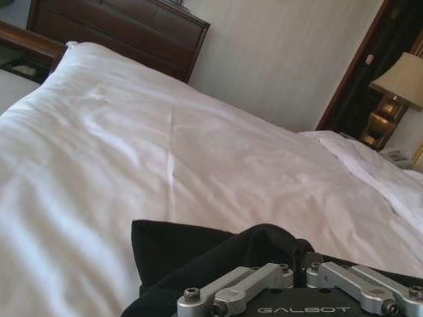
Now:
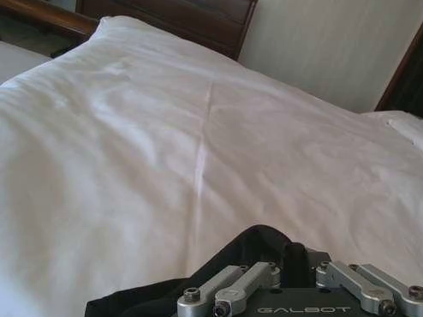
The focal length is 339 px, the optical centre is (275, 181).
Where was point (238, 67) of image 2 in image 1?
[193, 92]
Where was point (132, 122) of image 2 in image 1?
[118, 137]
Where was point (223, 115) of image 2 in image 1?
[183, 132]
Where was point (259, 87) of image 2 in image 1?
[210, 110]
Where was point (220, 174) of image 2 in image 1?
[184, 173]
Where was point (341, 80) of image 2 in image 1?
[285, 101]
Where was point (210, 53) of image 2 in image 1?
[168, 79]
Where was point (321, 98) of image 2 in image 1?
[267, 116]
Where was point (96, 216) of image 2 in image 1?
[110, 194]
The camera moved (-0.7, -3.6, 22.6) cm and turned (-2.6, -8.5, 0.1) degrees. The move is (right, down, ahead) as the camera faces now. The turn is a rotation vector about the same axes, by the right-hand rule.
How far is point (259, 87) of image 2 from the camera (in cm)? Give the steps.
Same point in image 1: (210, 110)
Lens distortion: small
Without the rotation = (210, 110) rotated by (2.6, 8.5, -0.1) degrees = (261, 95)
Parallax in y = 95 - 87 = 8 px, too small to triangulate
Depth: about 98.1 cm
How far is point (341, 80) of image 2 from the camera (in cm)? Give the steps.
Same point in image 1: (285, 101)
Lens distortion: small
Without the rotation = (285, 101) rotated by (2.6, 8.5, -0.1) degrees = (336, 83)
Parallax in x = 336 - 341 = -5 px, too small to triangulate
Depth: about 336.0 cm
